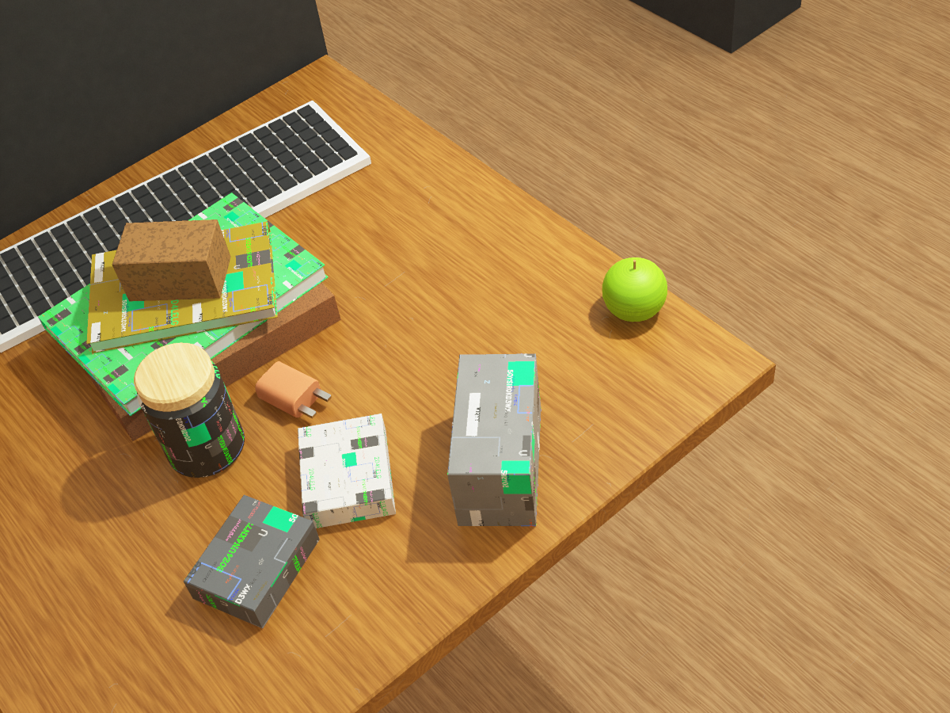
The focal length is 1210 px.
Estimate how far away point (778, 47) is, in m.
2.37
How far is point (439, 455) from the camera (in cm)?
106.6
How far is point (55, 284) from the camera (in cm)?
123.2
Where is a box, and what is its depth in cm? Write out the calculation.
Pixel: (495, 440)
Edge pixels: (490, 525), (497, 354)
Size in the image = sqrt((497 - 490)^2 + (525 - 354)^2) = 171 px
True size: about 14.5 cm
Depth = focal length * true size / size in the image = 1210 * 14.5 / 171 = 102.6 cm
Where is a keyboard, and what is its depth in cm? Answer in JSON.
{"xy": [180, 192], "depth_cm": 130.6}
